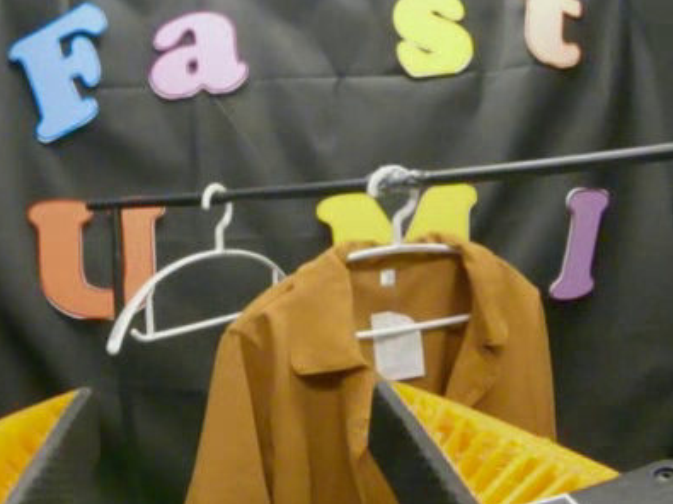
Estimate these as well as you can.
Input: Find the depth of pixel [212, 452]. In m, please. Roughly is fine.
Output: About 0.49 metres.
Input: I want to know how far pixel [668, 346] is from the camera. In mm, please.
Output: About 1104 millimetres.
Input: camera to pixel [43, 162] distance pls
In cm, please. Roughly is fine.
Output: About 103 centimetres.
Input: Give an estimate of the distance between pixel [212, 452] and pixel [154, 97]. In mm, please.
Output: About 865 millimetres.
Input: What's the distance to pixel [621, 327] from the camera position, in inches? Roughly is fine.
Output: About 45 inches.
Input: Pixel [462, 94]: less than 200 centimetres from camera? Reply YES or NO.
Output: YES.
